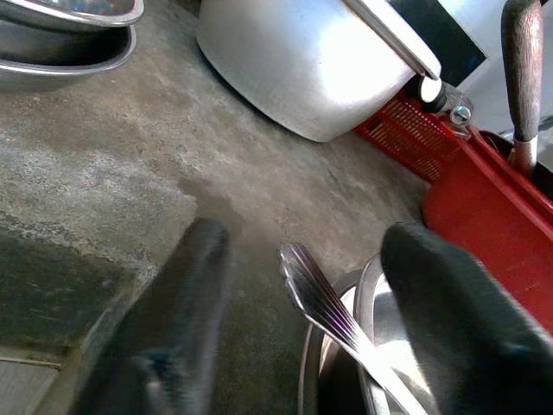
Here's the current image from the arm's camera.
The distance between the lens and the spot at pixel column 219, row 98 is 276 mm.
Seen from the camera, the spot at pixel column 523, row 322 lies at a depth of 60 mm.
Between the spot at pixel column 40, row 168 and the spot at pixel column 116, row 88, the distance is 83 mm.
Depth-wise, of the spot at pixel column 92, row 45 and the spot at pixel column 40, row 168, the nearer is the spot at pixel column 40, row 168.
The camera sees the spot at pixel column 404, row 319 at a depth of 89 mm.
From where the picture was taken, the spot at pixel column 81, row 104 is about 171 mm away.
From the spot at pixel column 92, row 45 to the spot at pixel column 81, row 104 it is 31 mm.
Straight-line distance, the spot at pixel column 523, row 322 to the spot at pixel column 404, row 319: 32 mm.
